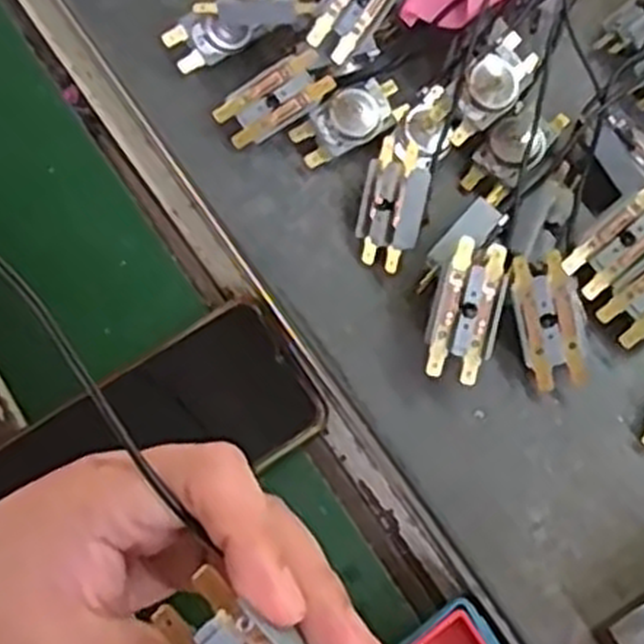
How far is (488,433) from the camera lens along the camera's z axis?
1.282 feet

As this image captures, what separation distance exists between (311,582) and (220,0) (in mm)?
287

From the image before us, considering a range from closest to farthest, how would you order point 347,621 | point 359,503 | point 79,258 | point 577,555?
point 347,621, point 577,555, point 359,503, point 79,258

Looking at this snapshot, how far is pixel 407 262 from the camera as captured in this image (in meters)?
0.41

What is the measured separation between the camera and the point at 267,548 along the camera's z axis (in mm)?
229

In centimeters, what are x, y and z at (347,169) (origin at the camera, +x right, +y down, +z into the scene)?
(1.3, -7.6, 43.3)

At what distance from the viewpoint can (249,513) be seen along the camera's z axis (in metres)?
0.23

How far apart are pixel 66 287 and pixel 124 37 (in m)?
0.14

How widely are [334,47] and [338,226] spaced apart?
0.09 m

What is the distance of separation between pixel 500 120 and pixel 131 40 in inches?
8.08

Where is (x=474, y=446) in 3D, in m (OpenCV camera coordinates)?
(0.068, 0.054, 0.390)

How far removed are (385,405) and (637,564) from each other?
126 millimetres

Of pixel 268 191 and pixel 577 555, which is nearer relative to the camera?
pixel 577 555

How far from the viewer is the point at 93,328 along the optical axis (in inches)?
17.75

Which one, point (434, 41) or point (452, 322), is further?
point (434, 41)

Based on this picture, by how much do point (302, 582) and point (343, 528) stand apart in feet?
0.61

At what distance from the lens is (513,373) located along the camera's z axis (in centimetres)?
39.5

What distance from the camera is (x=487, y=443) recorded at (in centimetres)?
39.0

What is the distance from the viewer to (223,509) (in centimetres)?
23.4

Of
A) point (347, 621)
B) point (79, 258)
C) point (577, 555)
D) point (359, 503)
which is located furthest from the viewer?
point (79, 258)

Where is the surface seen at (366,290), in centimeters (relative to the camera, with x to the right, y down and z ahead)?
(2.1, -1.5, 41.0)

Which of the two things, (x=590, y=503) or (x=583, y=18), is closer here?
(x=590, y=503)

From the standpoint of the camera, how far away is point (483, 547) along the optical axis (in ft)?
1.24
